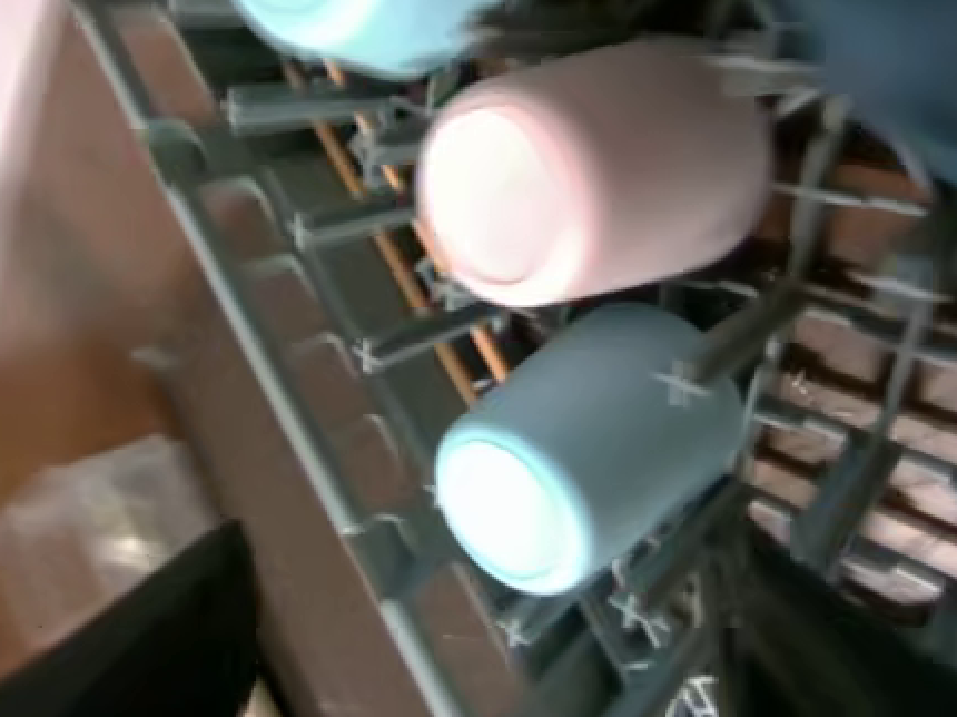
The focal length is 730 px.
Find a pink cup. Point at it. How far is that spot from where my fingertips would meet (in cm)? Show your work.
Where the fingertips would meet: at (461, 578), depth ≈ 9.5 cm
Pink cup: at (595, 168), depth ≈ 16.4 cm
Forward = object depth − fingertip depth = 16.4 − 9.5 = 6.9 cm
Right of the fingertips ≈ 3.0 cm
Down from the fingertips ≈ -6.8 cm
Total distance = √(forward² + right² + down²) = √(6.9² + 3.0² + (-6.8)²) = 10.1 cm
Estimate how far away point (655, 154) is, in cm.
17.6
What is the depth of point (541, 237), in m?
0.169
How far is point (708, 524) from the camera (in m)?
0.238
